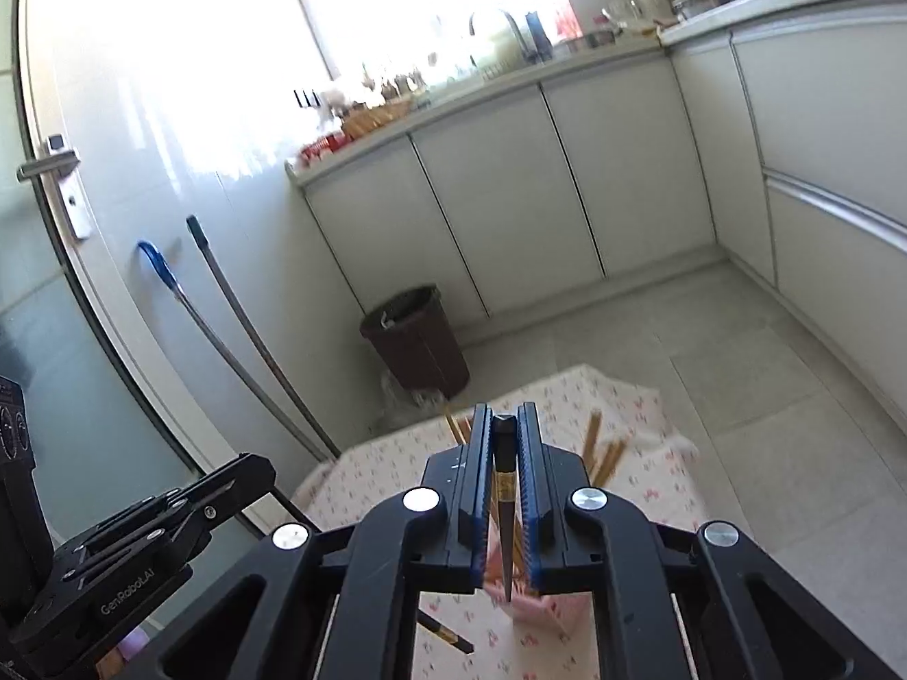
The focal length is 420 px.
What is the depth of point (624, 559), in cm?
6.2
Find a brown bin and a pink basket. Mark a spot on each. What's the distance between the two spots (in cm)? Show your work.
Brown bin: pixel (413, 342), depth ≈ 112.2 cm
Pink basket: pixel (553, 608), depth ≈ 29.7 cm
Offset across the image ≈ 33.8 cm
Depth offset = 112.2 - 29.7 = 82.5 cm
Distance = √(offset across the image² + depth offset²) = √(33.8² + 82.5²) = 89.2 cm
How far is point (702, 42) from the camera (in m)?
0.78
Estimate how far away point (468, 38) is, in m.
1.25
